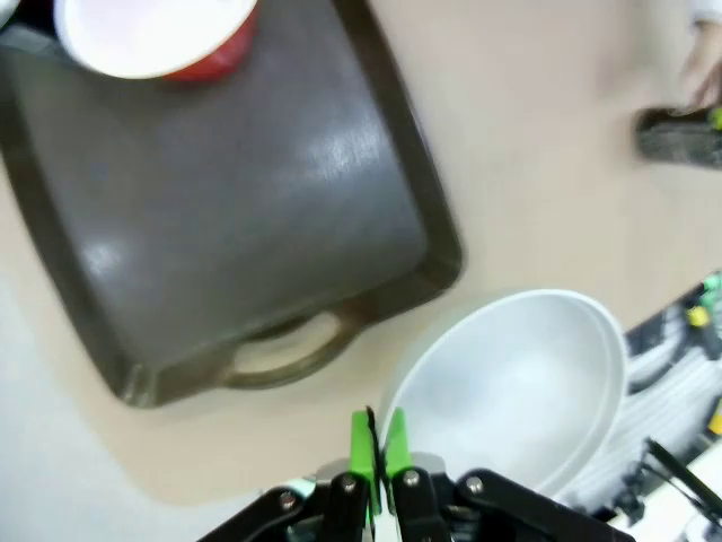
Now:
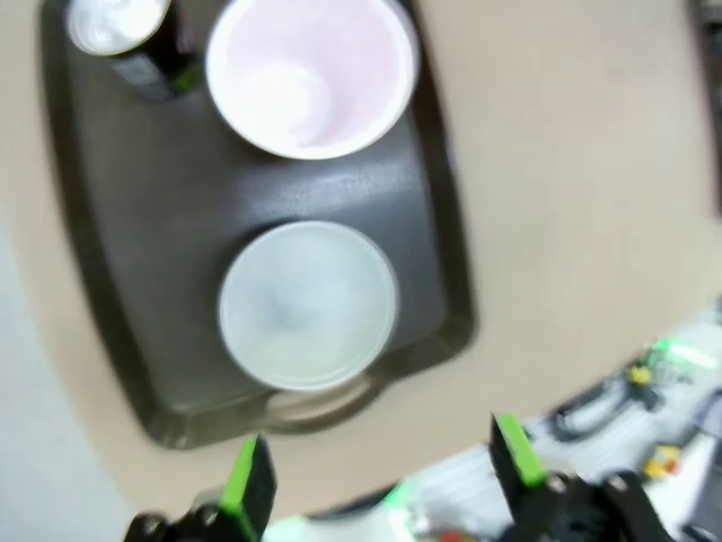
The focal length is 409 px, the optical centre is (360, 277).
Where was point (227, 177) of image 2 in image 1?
[162, 121]
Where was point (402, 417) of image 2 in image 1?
[392, 367]
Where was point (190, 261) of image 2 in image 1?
[137, 211]
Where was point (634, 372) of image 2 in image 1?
[689, 313]
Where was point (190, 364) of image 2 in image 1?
[152, 317]
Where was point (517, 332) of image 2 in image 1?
[526, 263]
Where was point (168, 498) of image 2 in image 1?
[156, 458]
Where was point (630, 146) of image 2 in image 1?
[645, 38]
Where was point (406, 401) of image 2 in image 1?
[394, 348]
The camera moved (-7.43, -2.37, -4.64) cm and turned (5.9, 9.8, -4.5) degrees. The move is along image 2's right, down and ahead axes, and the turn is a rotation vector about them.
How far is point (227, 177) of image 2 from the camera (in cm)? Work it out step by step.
In image 1: (162, 121)
Lens distortion: too large to triangulate
Estimated depth ~ 27.5 cm
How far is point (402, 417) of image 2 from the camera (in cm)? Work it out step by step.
In image 1: (392, 367)
Lens distortion: small
Without the rotation = (392, 367) rotated by (-5.9, -9.8, 4.5) degrees = (313, 412)
Parallax in x = 313 - 402 = -89 px
Pixels from centre = 313 - 360 = -47 px
Depth = (focal length * move right - pixels from centre * move ahead) / parallax = (409 * (-7.43) - (-47) * (-4.64)) / (-89) = (-3038.87 - 218.08) / (-89) = -3256.95 / (-89) = 36.6 cm
